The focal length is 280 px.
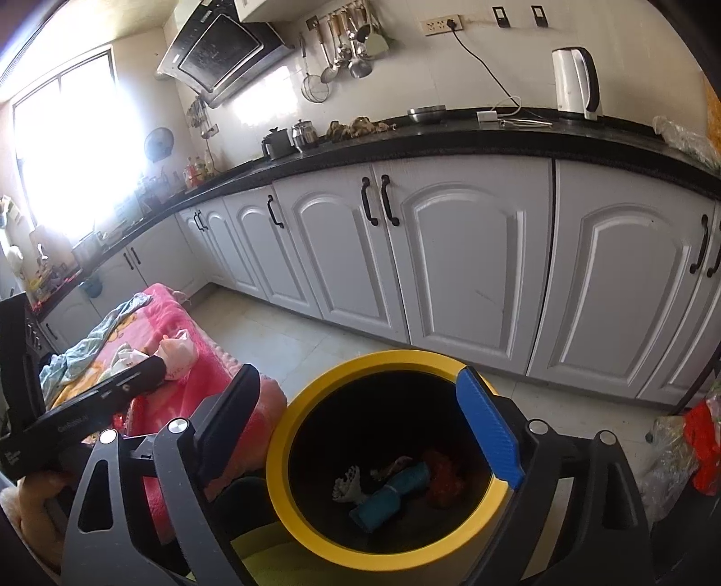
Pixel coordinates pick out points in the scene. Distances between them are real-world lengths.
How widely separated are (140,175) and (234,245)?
146.0 cm

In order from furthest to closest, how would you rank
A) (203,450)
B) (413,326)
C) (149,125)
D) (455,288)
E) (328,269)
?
(149,125) → (328,269) → (413,326) → (455,288) → (203,450)

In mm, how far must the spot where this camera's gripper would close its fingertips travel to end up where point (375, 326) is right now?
847

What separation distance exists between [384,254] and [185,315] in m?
0.523

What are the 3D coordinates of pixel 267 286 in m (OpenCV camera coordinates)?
(-0.433, -0.049, 1.280)

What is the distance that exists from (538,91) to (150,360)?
114.3cm

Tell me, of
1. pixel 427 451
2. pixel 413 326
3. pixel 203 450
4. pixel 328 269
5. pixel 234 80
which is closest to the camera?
pixel 203 450

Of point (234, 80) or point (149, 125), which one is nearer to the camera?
point (234, 80)

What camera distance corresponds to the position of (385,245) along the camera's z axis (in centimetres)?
71.4

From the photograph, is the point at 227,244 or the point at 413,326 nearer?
the point at 413,326

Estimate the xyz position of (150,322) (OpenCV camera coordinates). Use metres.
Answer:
(-0.498, 0.064, 0.525)

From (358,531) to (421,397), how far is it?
243mm

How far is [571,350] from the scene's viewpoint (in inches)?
21.08

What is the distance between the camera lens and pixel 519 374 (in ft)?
2.374

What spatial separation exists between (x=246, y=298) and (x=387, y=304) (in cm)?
117.4

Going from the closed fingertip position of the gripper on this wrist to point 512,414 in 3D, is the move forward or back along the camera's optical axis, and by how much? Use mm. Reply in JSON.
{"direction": "back", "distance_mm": 50}

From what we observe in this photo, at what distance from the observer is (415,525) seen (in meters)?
0.324

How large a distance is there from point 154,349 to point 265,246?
73.2cm

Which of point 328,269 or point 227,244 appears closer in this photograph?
point 328,269

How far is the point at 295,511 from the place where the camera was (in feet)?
0.708

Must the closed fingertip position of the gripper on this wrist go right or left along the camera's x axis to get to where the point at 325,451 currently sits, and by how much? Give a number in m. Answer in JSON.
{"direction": "left", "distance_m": 0.048}

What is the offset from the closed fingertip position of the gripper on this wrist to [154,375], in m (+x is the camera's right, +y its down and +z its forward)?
(-0.138, 0.017, 0.015)

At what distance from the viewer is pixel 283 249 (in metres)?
1.015

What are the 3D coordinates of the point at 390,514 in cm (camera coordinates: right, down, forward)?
(5.2, 35.3, 34.3)

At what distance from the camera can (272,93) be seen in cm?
119.9

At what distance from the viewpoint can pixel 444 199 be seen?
53.7 centimetres

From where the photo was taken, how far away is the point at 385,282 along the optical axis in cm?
80.5
